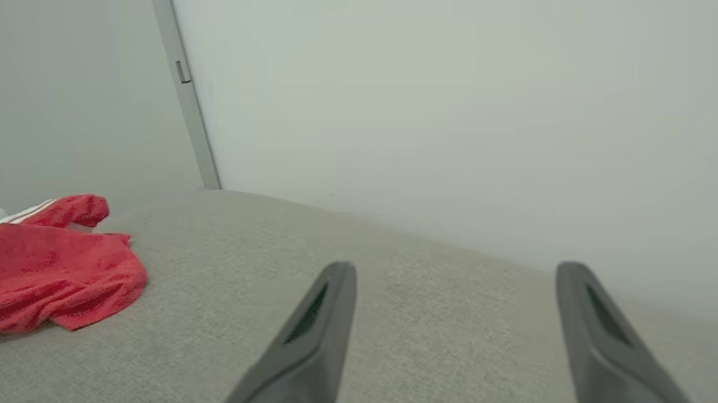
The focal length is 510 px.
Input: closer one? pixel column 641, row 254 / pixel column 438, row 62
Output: pixel column 641, row 254
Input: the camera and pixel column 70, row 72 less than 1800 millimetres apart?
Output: yes
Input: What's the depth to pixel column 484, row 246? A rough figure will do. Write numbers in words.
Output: six hundred forty-three millimetres
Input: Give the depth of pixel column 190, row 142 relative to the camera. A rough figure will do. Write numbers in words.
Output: nine hundred thirty-four millimetres
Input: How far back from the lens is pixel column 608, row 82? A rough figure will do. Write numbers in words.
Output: four hundred eighty millimetres
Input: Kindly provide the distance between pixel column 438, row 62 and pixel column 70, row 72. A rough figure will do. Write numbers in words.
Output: five hundred nineteen millimetres
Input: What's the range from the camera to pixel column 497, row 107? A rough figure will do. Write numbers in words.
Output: five hundred sixty-eight millimetres
